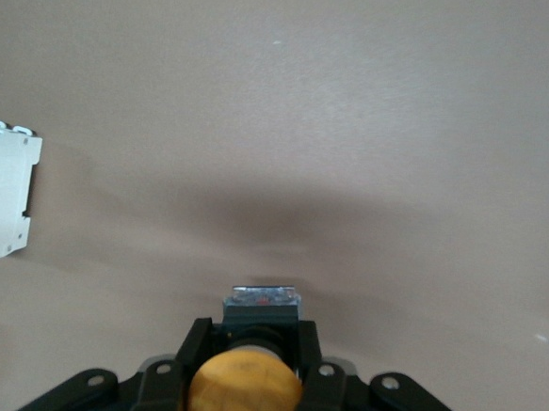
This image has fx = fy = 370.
From where this photo was taken, how far away is the surface at 544,321? Round it. Answer: 0.22 meters.
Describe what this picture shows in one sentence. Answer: A black gripper with a rounded yellow-orange part and a clear-looking tip reaches over a plain, mostly empty surface, with a pale, flat object partly visible at the left edge.
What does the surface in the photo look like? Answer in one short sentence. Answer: It is a plain, smooth, greyish-beige surface with soft shadows on it.
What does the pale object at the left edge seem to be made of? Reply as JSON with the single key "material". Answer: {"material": "metal or hard plastic"}
